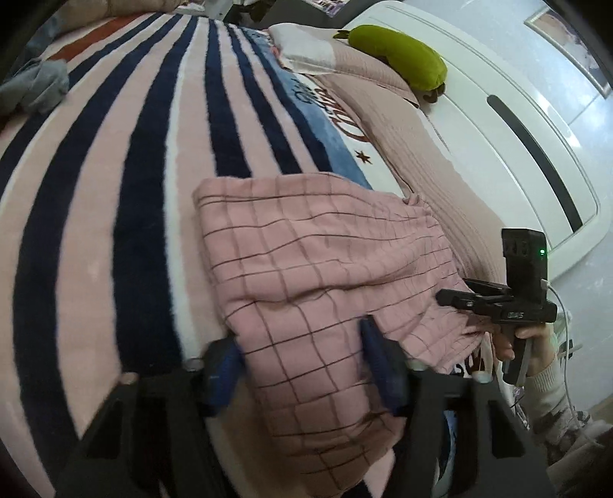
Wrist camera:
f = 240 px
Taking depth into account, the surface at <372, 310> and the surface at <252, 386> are 7.8 cm apart.
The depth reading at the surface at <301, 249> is 11.7 cm.
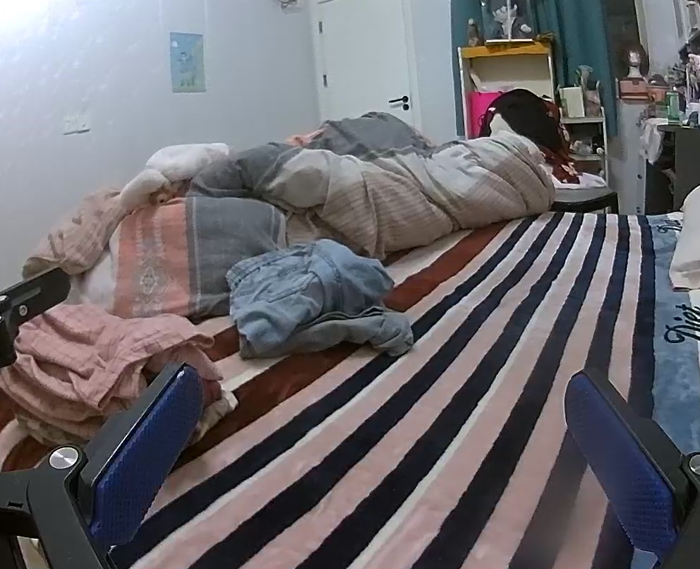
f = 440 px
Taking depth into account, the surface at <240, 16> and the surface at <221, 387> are 321.3 cm apart.
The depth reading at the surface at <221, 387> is 49.7 cm.
